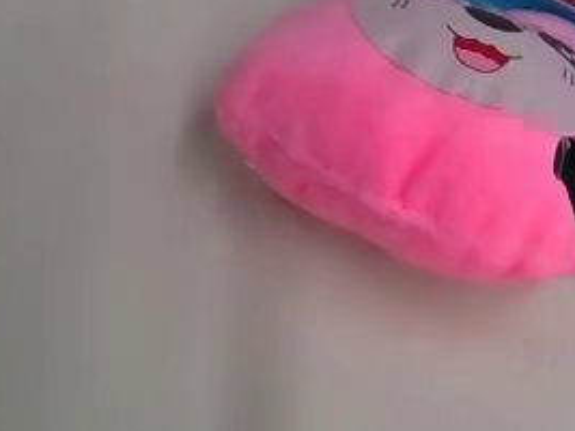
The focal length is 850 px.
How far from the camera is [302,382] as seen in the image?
19.5 centimetres

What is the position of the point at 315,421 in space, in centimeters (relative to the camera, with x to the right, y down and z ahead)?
(0.6, 4.4, 19.2)

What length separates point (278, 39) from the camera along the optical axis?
19.4cm

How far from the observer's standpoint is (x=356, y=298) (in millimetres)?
206

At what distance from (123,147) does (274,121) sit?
4.7 cm

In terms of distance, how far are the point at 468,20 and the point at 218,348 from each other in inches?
3.65

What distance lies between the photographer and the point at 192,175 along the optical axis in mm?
213

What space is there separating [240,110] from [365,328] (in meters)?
0.06

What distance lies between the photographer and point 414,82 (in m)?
0.18

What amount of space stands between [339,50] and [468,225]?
0.05 meters

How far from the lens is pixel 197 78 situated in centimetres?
22.6

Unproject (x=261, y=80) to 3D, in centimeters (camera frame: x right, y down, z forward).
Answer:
(-0.6, -3.0, 19.0)

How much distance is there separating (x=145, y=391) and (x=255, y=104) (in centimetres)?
6.7

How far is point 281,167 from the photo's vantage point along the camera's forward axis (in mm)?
189

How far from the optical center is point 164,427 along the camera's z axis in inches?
7.31

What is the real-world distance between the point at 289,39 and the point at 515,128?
54 mm

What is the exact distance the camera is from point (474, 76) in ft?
0.58

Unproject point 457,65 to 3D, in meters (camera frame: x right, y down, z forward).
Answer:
(0.036, -0.032, 0.179)
